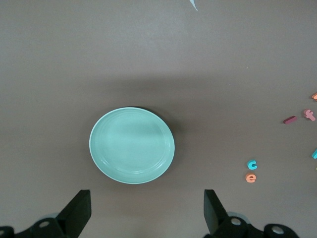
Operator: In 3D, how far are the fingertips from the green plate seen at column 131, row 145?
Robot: 0.310 m
